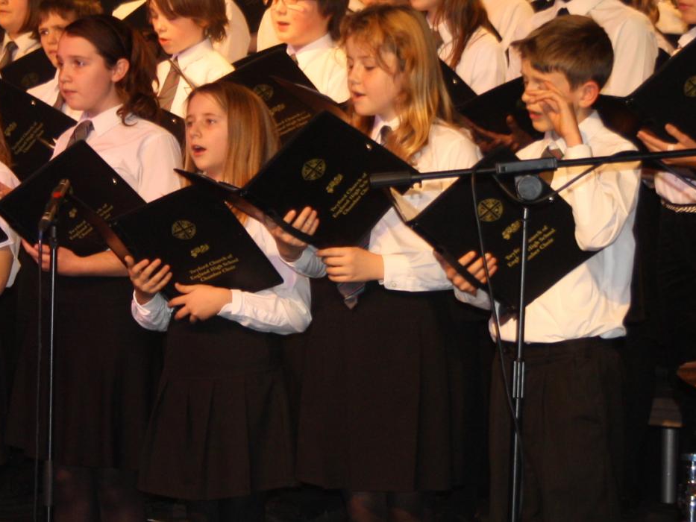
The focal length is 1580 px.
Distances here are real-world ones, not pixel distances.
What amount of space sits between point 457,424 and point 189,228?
79 cm

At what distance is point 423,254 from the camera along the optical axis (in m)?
3.59

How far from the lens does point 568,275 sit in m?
3.50

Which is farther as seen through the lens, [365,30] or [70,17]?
[70,17]

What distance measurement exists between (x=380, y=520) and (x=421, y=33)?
1.16 m

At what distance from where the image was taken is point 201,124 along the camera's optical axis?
3.77m

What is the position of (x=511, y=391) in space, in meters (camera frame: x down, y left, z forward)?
(0.26, -0.32, 3.12)

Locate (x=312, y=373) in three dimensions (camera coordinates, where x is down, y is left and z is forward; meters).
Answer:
(0.26, 0.08, 3.69)

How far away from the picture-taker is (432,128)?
3.76 meters

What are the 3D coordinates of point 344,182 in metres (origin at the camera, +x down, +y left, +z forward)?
(-0.17, 0.01, 3.35)

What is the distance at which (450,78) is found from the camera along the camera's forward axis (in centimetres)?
424

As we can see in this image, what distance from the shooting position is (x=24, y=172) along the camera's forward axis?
4290mm

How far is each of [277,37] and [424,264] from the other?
165cm

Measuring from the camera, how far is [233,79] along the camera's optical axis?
406 cm

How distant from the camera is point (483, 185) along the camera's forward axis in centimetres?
333

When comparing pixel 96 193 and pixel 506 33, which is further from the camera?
pixel 506 33

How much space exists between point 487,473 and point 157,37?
1932mm

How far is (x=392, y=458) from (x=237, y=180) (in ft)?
2.49

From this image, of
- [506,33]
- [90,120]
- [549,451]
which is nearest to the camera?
[549,451]

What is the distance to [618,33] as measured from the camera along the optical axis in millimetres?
4442

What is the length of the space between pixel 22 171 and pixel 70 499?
0.92m

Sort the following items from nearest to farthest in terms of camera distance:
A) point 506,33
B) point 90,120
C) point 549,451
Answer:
point 549,451, point 90,120, point 506,33

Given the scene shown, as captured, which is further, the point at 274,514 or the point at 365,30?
the point at 274,514
